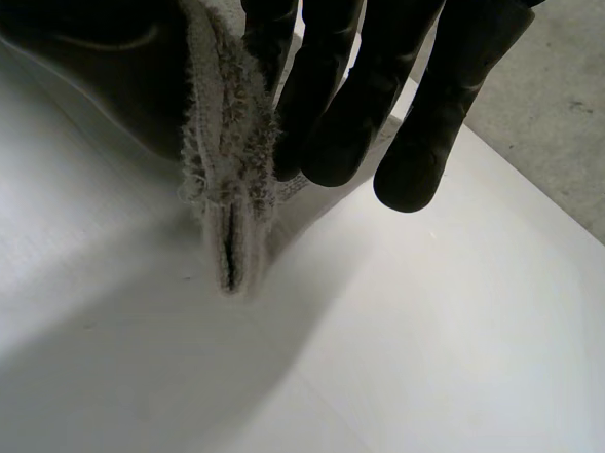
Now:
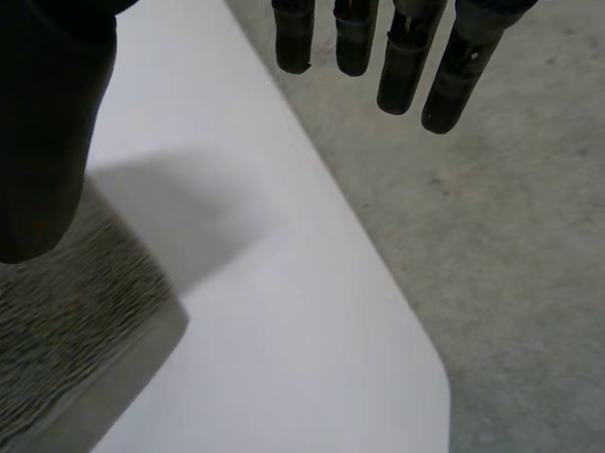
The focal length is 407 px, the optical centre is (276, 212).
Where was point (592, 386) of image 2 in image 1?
out of view
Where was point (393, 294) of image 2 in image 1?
[562, 215]
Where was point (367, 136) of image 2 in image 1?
[496, 86]
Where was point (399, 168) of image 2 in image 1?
[535, 104]
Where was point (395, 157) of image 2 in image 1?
[529, 95]
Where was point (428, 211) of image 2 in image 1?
[576, 132]
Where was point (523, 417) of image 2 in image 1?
out of view
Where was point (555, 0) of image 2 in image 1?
out of view
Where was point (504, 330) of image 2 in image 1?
out of view
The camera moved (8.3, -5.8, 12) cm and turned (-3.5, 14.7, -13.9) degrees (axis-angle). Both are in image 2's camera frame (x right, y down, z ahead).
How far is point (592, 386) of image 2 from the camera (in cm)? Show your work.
In image 1: out of view, so can't triangulate
Depth by eye ≈ 47.1 cm
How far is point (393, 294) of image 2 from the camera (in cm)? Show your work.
In image 1: (562, 215)
Lens distortion: small
Without the rotation = (562, 215) rotated by (3.5, -14.7, 13.9) degrees = (423, 240)
Shift in y = 240 - 294 = -54 px
Pixels from centre = 240 - 212 = 28 px
Depth = (focal length * move down - pixels from centre * move ahead) / shift = (407 * (-5.8) - 28 * 12) / (-54) = (-2360.6 - 336) / (-54) = -2696.6 / (-54) = 49.9 cm
